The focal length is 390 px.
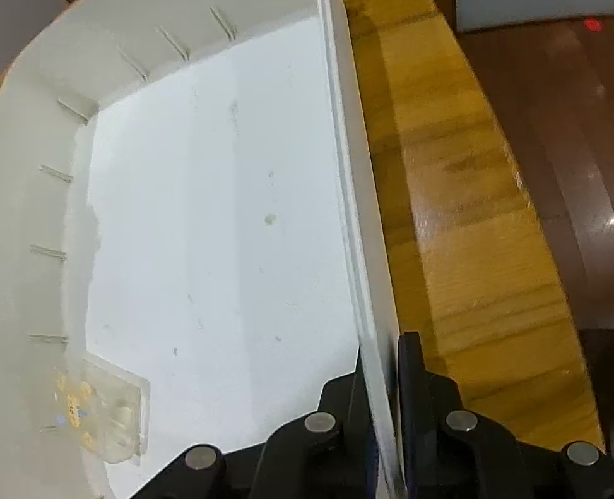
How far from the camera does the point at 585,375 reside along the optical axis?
0.415 feet

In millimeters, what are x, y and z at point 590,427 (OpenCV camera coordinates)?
(115, 78, 120)

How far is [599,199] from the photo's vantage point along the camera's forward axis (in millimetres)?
669

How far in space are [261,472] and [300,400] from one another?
0.348 feet

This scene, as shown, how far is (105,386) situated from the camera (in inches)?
8.31

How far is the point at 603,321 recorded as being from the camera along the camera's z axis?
62.3cm

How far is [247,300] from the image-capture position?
0.185 metres

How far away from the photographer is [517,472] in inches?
2.18

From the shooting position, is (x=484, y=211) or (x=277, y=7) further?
(x=277, y=7)

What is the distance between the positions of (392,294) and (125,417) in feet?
0.573

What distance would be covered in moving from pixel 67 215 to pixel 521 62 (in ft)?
3.243

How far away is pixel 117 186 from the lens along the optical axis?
0.235 m

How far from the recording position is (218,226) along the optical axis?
0.652 ft

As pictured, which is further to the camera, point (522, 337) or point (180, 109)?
point (180, 109)

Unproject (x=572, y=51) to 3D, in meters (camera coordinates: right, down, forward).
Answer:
(0.661, -0.527, 0.742)

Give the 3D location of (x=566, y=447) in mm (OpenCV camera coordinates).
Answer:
(49, 41, 57)

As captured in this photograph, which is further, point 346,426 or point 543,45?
point 543,45

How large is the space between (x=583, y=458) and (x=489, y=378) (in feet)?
0.303

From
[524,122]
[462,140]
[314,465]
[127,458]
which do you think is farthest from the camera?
[524,122]

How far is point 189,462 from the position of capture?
6.7cm

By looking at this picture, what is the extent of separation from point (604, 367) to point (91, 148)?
1.890 feet

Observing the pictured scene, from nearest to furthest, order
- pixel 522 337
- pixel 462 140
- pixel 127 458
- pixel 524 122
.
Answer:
pixel 522 337 < pixel 462 140 < pixel 127 458 < pixel 524 122

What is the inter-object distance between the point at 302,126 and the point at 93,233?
0.521ft
